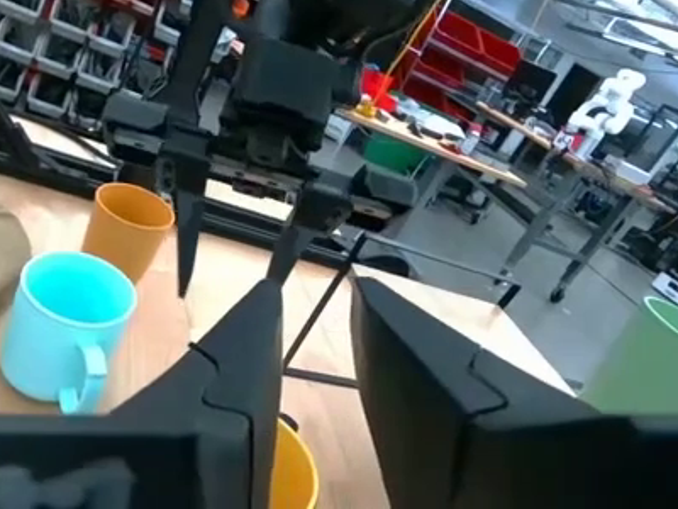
**With the camera turning leftward, would whatever is at the centre of the current view leave the shot later or earlier than the orange cup seen at (129,226)?**
earlier

**Under the rule 'ignore the orange cup seen at (129,226) unless it is the nearer of it and the green cup seen at (675,370) to the lens', is the orange cup seen at (129,226) ignored?**
yes

**For someone standing in front of the camera and facing it, is the handle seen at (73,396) to their left or right?**
right

**Drawing a vertical line through the green cup seen at (675,370), how many of the blue mug and the green cup seen at (675,370) lie strictly to its left in the picture: one or none?**
one

**If this photo were mirrored horizontally, would the green cup seen at (675,370) appear to the left or right of the handle?**
left

**Would taping a card over the left half of the image leave the blue mug mostly uncovered?**
no

